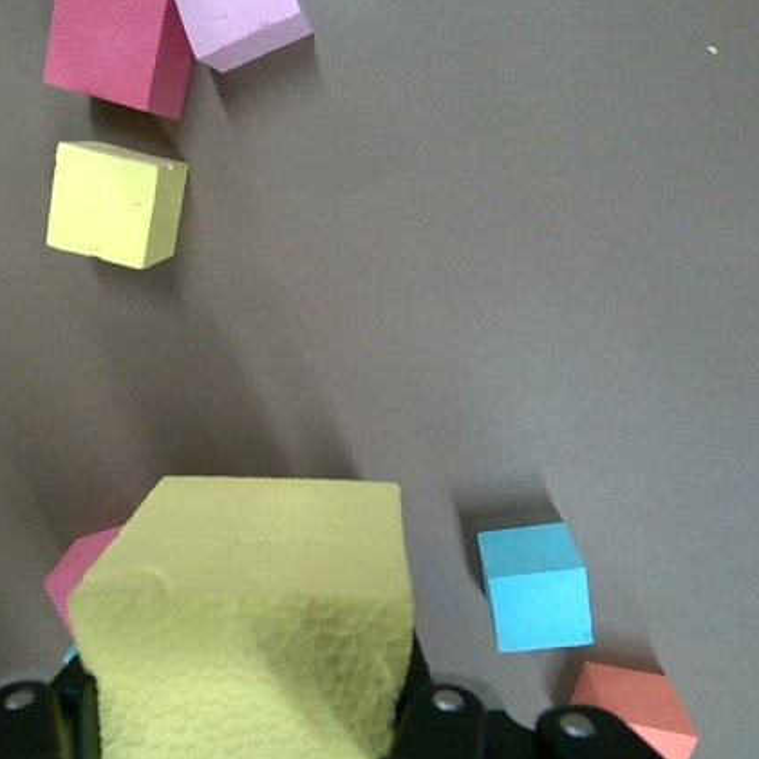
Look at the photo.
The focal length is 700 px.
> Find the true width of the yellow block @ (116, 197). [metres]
0.076
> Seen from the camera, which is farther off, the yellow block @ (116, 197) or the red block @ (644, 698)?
red block
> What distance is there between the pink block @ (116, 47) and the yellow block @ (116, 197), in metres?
0.077
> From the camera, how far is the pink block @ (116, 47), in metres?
0.368
